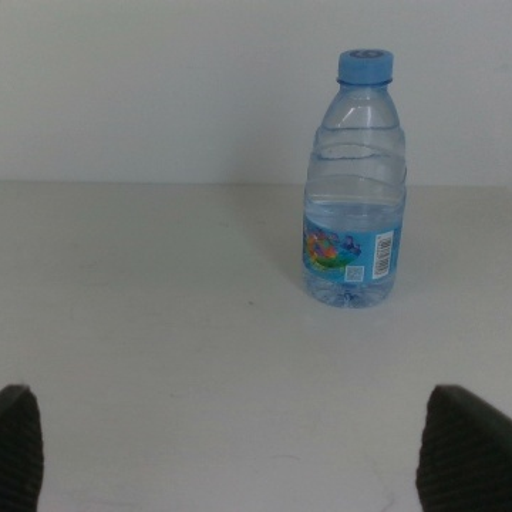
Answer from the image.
Sideways and up-down adjustment to point the claw at the blue cap? Give it in cm. Return JSON. Count right and up as positive. -> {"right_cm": 8.8, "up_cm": 4.5}
How far forward is the blue cap, measured from the fingertips along where the gripper points? Give it in cm. Return JSON. -> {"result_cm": 28.9}
